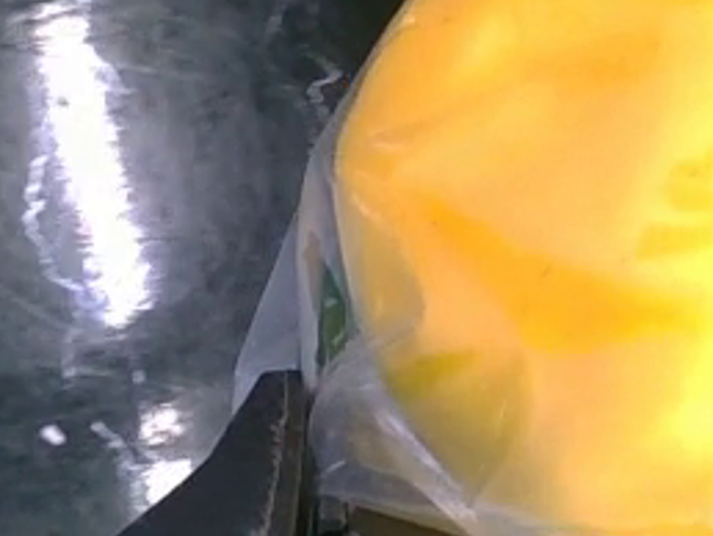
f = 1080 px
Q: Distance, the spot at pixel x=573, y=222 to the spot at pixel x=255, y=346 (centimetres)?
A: Close to 9.5 centimeters.
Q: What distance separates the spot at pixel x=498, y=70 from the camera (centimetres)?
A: The spot at pixel x=498, y=70 sits about 12.6 centimeters away.
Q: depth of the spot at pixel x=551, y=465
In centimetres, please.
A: 12.3 centimeters, roughly.
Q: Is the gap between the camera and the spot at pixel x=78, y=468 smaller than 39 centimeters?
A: yes
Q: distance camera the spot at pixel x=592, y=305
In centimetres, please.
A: About 12.0 centimeters from the camera.
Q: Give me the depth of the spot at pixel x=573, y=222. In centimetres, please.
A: 12.0 centimeters or so.
